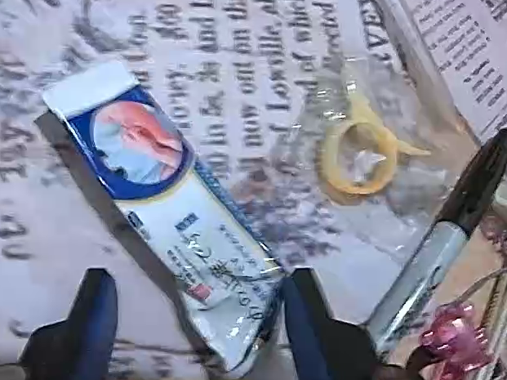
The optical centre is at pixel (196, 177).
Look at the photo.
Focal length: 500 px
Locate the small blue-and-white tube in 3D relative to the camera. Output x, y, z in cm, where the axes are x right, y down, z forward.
(-0.6, 1.6, 12.5)
